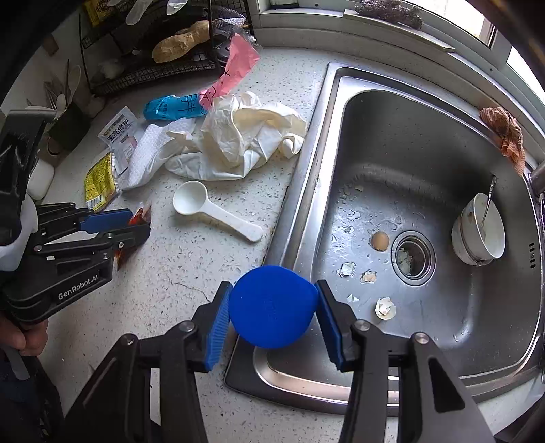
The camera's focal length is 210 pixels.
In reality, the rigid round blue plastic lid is 1.6 inches wide.
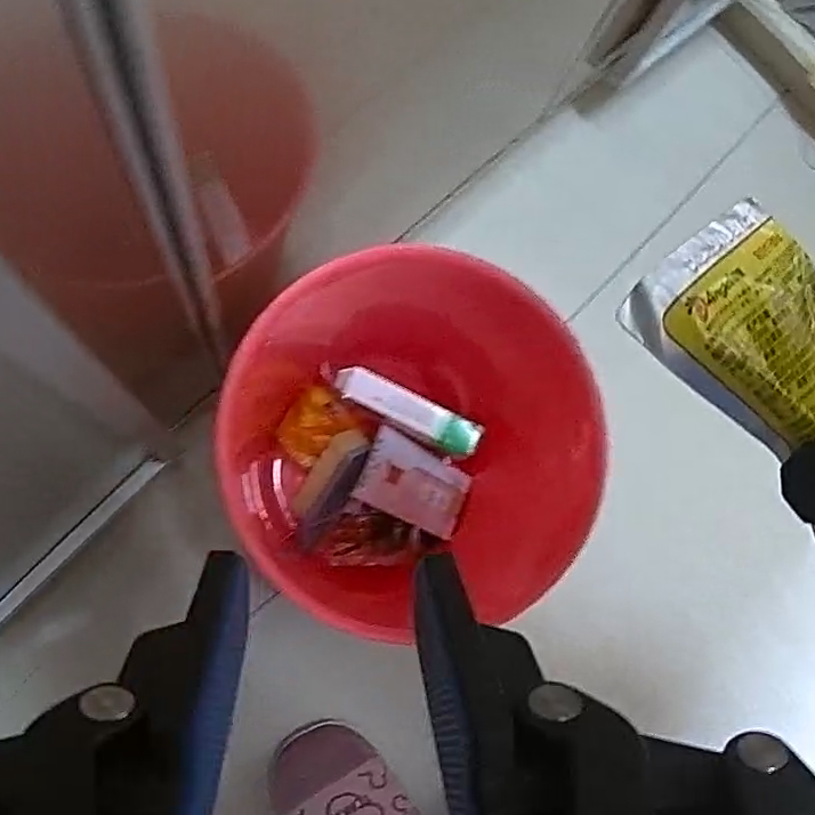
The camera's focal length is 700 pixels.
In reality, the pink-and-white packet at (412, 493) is 2.1 inches wide.
